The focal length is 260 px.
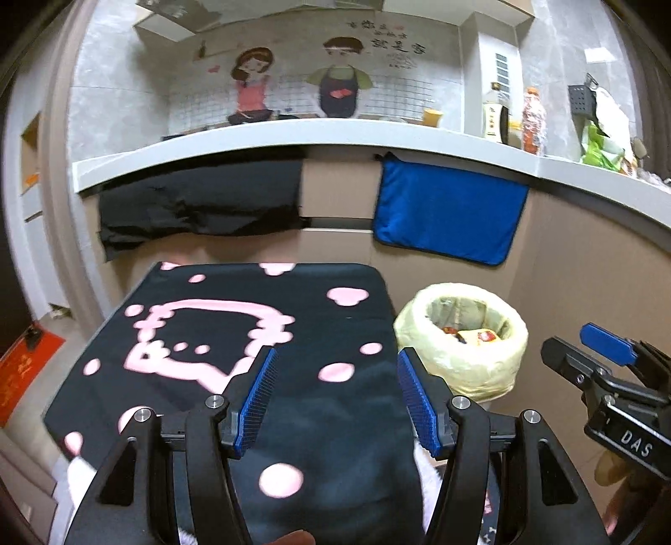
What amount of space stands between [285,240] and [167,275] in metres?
0.315

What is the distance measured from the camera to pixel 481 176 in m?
0.470

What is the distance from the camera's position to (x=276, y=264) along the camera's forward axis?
0.586 metres

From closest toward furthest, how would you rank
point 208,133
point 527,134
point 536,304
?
1. point 208,133
2. point 536,304
3. point 527,134

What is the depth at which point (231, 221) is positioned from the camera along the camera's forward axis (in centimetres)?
50.5

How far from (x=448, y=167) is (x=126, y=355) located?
71.4 cm

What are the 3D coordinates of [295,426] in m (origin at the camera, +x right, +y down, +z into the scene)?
(-0.047, 0.160, 0.253)

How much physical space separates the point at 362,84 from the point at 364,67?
8.4cm

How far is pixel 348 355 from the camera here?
356 mm

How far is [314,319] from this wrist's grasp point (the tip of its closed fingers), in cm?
30.2

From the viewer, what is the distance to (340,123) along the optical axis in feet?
1.394

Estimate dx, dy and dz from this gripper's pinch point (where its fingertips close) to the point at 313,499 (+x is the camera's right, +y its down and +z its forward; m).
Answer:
(-0.022, 0.169, 0.047)

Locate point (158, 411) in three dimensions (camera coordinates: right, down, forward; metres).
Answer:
(-0.235, 0.169, 0.248)

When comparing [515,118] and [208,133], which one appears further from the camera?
[515,118]

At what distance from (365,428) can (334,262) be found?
15.51 inches

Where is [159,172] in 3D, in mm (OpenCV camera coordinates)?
(-439, -272, 482)

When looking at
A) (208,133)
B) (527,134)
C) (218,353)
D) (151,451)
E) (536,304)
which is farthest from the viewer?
(527,134)

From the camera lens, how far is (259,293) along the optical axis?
49.8cm

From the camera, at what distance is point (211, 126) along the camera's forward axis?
0.906 metres

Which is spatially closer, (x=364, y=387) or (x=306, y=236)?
(x=364, y=387)

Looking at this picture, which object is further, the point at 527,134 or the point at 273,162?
the point at 527,134

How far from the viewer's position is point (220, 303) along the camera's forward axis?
1.525 feet

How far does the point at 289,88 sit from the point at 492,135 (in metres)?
0.795

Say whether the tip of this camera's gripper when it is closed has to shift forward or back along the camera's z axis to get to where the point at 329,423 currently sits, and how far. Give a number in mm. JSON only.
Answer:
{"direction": "forward", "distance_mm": 128}

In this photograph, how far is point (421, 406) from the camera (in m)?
0.081

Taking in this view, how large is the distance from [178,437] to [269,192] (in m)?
0.485

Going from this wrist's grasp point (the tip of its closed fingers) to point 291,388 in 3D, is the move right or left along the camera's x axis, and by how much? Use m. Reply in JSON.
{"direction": "left", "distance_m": 0.057}
